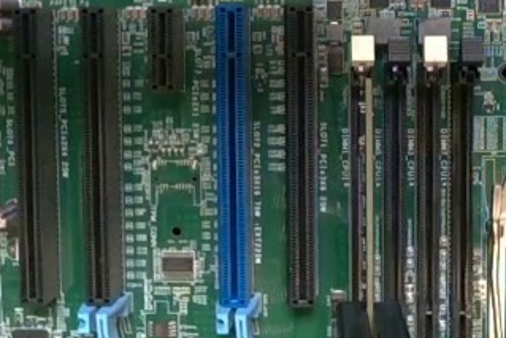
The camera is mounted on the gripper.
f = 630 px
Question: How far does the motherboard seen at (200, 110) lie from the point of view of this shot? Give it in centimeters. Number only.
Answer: 19.5

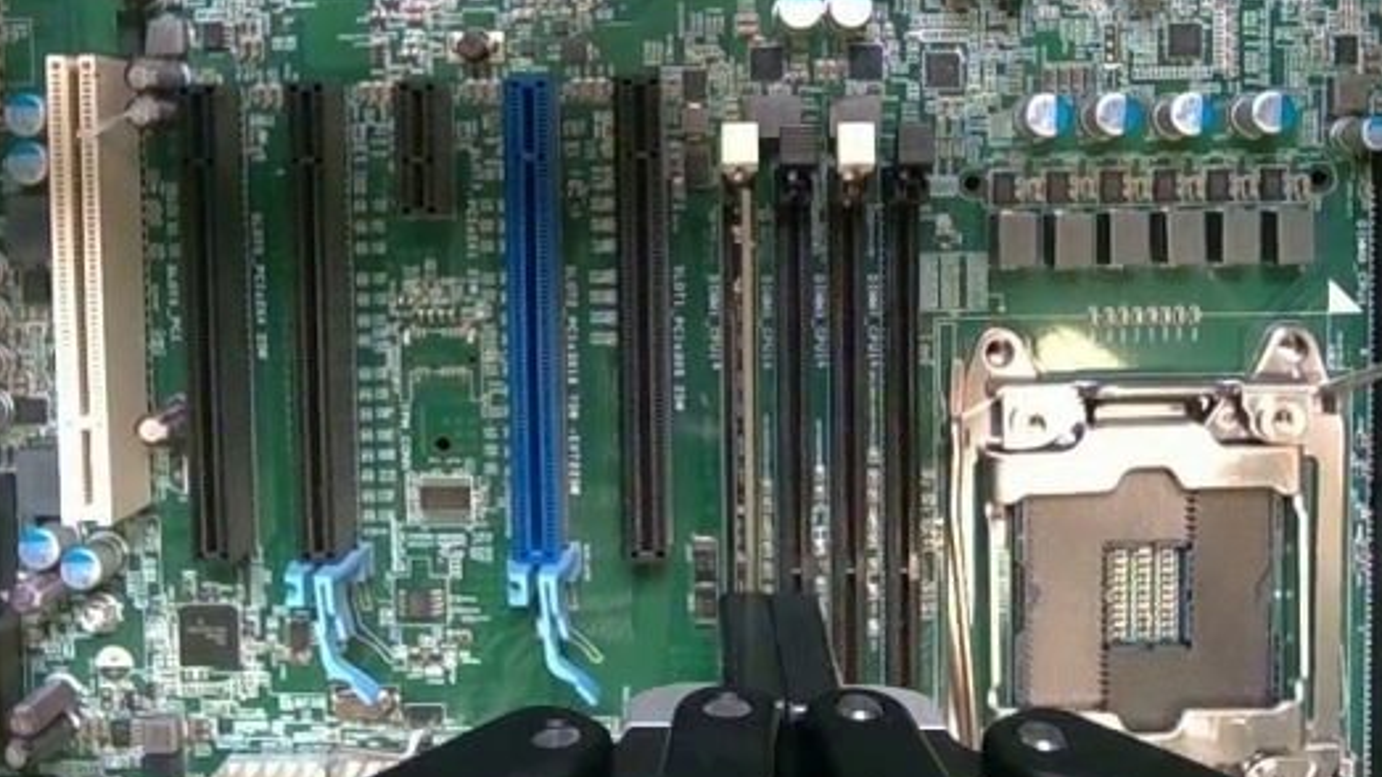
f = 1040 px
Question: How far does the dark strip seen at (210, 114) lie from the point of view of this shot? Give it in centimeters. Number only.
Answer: 19.3

